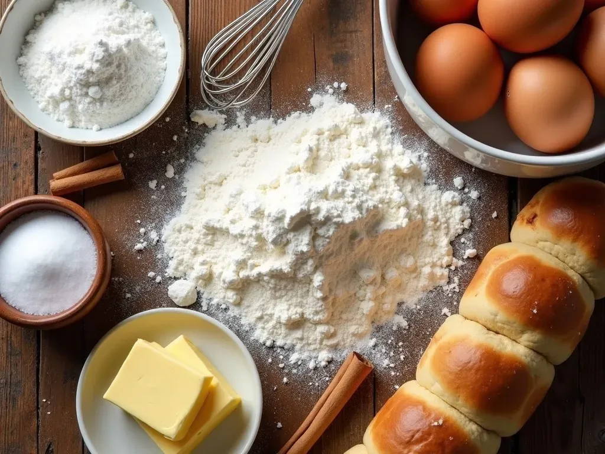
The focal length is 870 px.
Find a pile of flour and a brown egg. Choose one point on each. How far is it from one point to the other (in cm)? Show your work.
Pile of flour: pixel (312, 225), depth ≈ 52.8 cm
Brown egg: pixel (459, 72), depth ≈ 49.6 cm
Gap across the image ≈ 12.0 cm
Depth gap = 52.8 - 49.6 = 3.2 cm
Total distance = sqrt(gap across the image^2 + depth gap^2) = sqrt(12.0^2 + 3.2^2) = 12.4 cm
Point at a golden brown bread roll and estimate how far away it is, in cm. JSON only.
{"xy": [530, 300], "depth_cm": 51.5}
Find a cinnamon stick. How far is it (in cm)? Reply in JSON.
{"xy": [86, 180], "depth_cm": 55.5}
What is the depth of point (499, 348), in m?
0.518
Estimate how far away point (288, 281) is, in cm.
54.5
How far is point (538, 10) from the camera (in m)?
0.476
